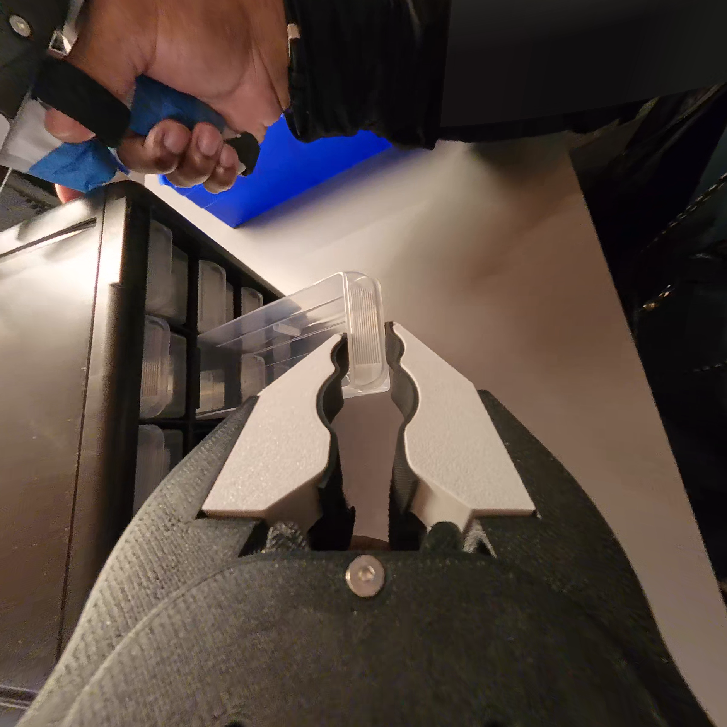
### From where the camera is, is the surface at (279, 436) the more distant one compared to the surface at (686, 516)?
No

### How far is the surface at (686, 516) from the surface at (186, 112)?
Around 17.7 in

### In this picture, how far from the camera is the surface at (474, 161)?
Around 13.6 in

